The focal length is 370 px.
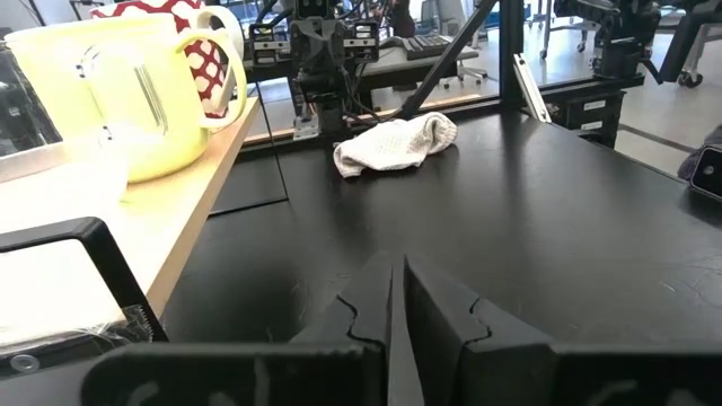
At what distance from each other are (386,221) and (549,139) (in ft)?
1.037

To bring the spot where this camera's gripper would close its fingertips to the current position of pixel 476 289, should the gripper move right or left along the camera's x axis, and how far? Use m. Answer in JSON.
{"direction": "right", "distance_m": 0.085}

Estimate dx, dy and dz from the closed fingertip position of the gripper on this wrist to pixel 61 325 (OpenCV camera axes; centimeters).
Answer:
(-10.5, 1.8, 0.4)

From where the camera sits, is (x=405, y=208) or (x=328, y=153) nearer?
(x=405, y=208)

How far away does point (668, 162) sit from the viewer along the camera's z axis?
2.065 metres

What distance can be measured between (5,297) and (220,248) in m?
0.313

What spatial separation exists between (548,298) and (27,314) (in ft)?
1.014

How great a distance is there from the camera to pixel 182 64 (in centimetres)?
22.4

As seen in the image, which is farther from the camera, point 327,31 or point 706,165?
point 327,31

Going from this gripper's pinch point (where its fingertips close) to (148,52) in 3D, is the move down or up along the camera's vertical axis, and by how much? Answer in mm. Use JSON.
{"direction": "up", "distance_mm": 104}

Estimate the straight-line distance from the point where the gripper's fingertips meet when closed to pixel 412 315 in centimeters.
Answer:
2.0

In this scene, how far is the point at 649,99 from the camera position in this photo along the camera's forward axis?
295.5 cm

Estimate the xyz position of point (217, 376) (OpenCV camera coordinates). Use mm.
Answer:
(-14, 17, 35)

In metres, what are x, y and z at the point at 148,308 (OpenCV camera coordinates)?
(-0.069, 0.033, 0.116)

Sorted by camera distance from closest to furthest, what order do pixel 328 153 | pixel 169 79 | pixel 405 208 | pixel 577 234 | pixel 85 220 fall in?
pixel 85 220
pixel 169 79
pixel 577 234
pixel 405 208
pixel 328 153

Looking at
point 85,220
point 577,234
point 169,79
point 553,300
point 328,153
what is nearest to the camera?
point 85,220

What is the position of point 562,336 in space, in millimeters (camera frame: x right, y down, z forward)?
(139, 92, 254)

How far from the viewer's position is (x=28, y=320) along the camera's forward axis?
0.383ft

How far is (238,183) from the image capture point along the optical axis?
605mm

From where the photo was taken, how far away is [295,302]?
1.084 ft

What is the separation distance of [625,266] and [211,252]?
0.419 m

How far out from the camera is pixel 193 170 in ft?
0.770

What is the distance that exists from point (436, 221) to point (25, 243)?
0.358 meters

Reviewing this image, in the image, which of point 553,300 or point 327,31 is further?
point 327,31

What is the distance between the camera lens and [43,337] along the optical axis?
0.111 m

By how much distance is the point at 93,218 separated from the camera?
10.3 cm

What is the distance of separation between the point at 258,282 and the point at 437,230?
0.633 ft
